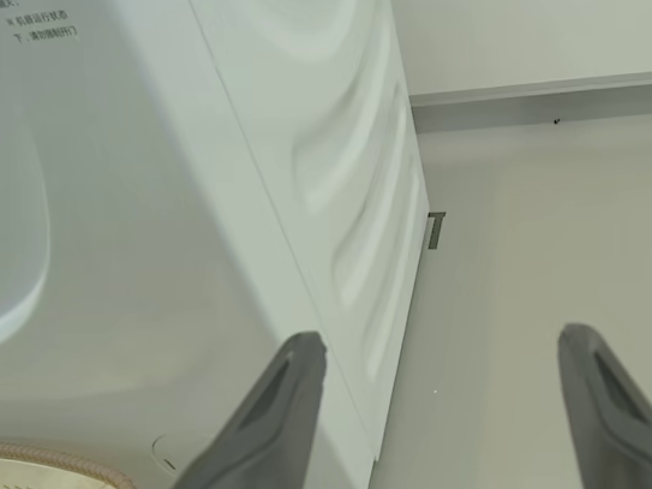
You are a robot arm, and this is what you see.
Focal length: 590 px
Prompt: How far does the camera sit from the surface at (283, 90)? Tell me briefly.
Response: Estimated at 37.2 centimetres.

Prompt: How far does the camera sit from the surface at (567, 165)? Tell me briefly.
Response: Estimated at 82.3 centimetres.

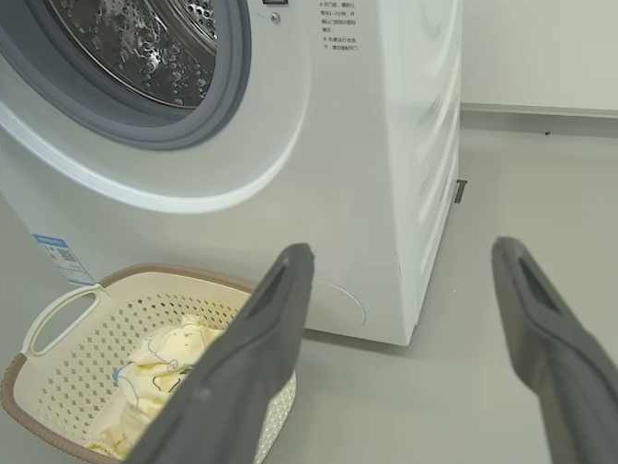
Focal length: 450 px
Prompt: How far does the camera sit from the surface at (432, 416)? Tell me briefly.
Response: Estimated at 55.4 centimetres.

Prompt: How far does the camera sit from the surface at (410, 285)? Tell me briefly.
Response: Estimated at 56.4 centimetres.

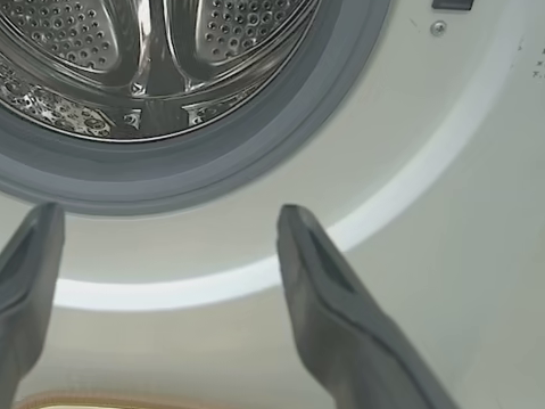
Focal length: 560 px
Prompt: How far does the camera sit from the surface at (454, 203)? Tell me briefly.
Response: Estimated at 38.4 centimetres.

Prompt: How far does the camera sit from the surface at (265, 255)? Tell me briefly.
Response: Estimated at 41.9 centimetres.

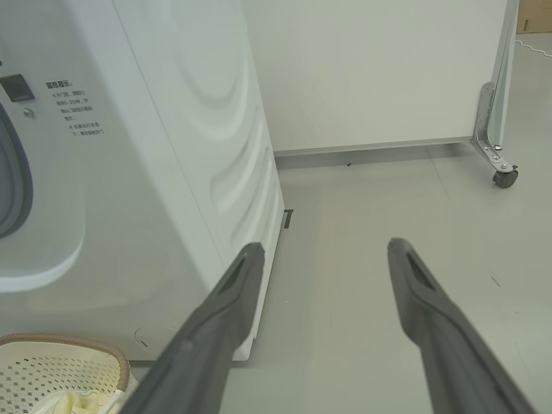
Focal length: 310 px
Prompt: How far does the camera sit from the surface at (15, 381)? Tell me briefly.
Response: Estimated at 53.5 centimetres.

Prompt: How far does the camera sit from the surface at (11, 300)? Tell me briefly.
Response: Estimated at 49.1 centimetres.

